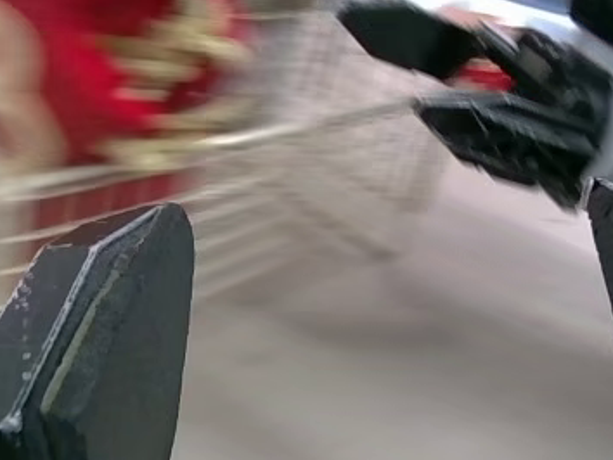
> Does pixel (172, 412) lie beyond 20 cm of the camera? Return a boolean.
False
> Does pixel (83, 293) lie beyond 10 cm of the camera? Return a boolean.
False
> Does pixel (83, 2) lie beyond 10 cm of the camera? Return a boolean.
True
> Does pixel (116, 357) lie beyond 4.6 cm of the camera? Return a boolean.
True
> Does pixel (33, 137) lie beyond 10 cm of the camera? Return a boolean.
True
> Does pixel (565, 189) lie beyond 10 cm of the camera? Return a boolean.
True
